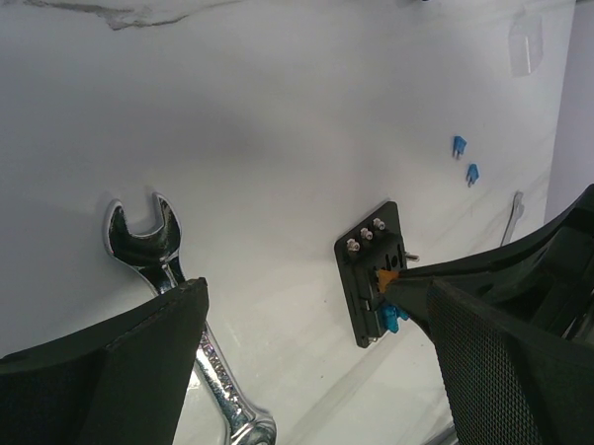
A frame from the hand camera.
The blue fuse at (460, 143) lies roughly 27.5 cm from the fingertips.
Aligning the TCP with the wrench at (152, 254) requires a shift to the left.
